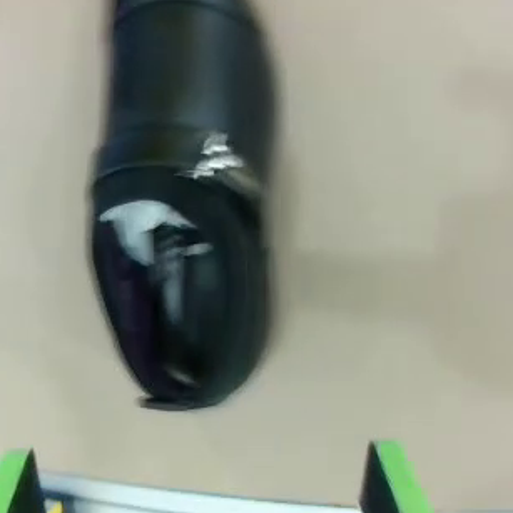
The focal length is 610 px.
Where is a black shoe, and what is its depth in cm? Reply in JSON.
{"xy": [184, 157], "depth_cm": 26.7}
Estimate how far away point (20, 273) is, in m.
0.418
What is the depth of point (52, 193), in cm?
39.2
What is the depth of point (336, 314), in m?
0.347
